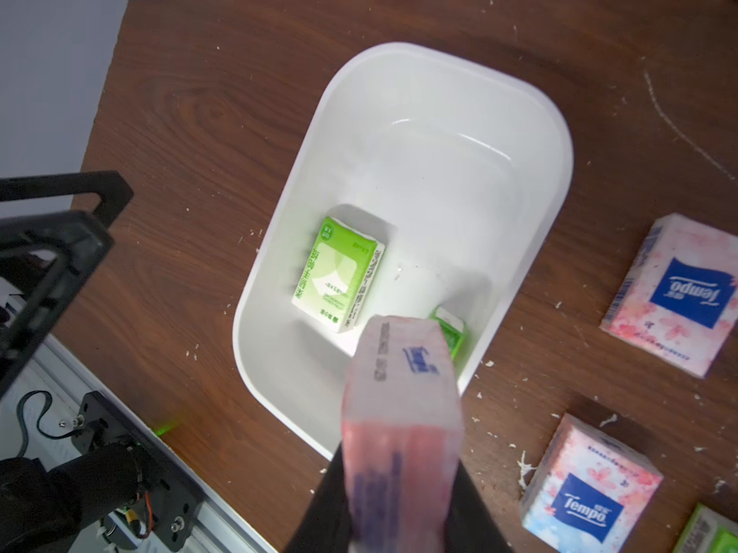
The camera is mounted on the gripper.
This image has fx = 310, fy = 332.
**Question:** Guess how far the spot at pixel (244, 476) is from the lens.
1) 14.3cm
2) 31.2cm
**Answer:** 2) 31.2cm

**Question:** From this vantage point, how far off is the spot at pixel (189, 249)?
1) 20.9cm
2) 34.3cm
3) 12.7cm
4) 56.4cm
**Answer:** 2) 34.3cm

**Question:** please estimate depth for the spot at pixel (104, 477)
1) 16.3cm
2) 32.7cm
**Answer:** 2) 32.7cm

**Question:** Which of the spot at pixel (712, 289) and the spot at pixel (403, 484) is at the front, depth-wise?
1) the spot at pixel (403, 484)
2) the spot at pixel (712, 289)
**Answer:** 1) the spot at pixel (403, 484)

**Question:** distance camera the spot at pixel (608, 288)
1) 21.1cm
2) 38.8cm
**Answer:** 1) 21.1cm

